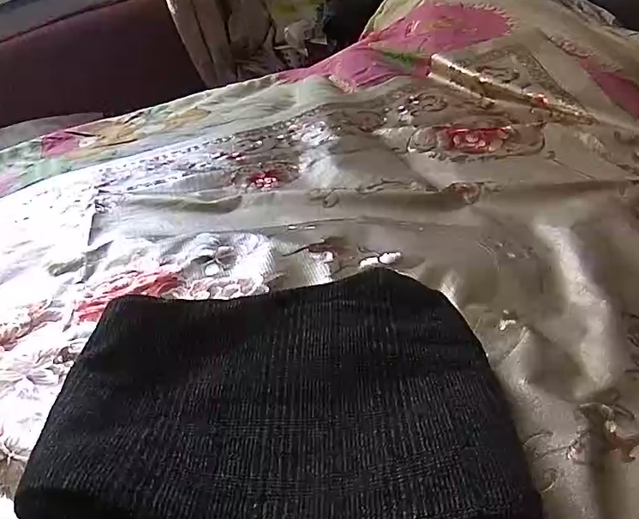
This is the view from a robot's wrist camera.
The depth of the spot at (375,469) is 25.2 centimetres.
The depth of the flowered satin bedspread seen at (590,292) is 42.7 centimetres.
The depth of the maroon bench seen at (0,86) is 207.4 centimetres.
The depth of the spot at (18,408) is 38.4 centimetres.
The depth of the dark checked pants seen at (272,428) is 28.8 centimetres.
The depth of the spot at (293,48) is 218.1 centimetres.
